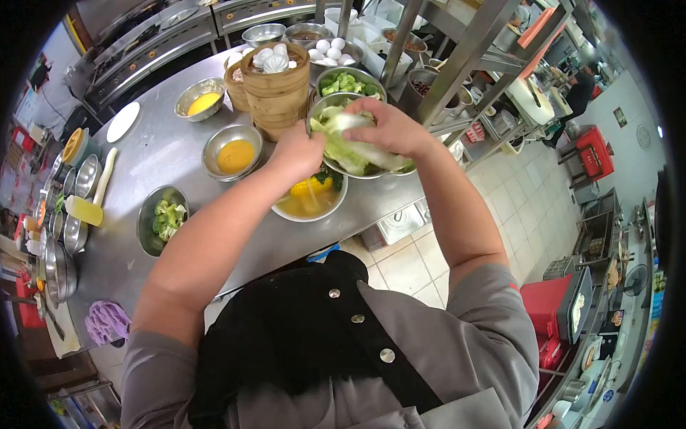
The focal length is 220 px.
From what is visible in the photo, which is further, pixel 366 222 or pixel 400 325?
pixel 366 222

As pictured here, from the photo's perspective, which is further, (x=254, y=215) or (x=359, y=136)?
(x=359, y=136)

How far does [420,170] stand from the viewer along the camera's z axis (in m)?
0.32

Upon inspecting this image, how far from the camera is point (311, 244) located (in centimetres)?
50.1

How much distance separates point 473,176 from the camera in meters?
1.58

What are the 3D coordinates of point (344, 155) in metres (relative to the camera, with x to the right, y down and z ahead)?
(0.002, -0.105, 0.389)

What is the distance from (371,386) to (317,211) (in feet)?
1.12

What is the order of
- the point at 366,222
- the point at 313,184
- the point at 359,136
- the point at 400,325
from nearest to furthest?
the point at 400,325 < the point at 359,136 < the point at 313,184 < the point at 366,222

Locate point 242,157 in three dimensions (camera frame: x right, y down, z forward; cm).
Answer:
(-25.0, -14.4, 50.3)

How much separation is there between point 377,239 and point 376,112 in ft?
3.17

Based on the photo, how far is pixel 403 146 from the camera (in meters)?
0.30

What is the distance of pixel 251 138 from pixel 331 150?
0.767ft

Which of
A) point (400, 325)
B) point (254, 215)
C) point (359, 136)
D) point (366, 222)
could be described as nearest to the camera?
point (400, 325)

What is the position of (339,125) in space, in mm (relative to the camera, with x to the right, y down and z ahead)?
(-6, -142, 333)

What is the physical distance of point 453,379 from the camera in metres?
0.13

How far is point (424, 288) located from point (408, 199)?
92.0 centimetres

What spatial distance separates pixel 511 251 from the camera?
1.53 metres

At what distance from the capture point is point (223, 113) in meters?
0.55

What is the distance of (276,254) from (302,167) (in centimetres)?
27.1

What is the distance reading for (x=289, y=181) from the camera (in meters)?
0.28

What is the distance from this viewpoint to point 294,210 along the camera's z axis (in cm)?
43.2

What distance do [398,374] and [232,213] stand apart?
240 millimetres

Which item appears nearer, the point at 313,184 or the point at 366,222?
the point at 313,184
